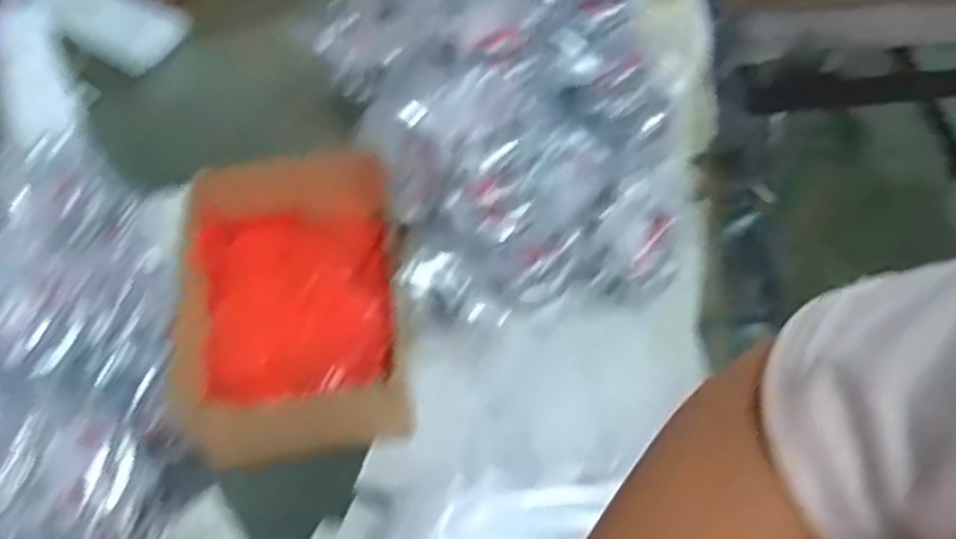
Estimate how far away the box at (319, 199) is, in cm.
63.1
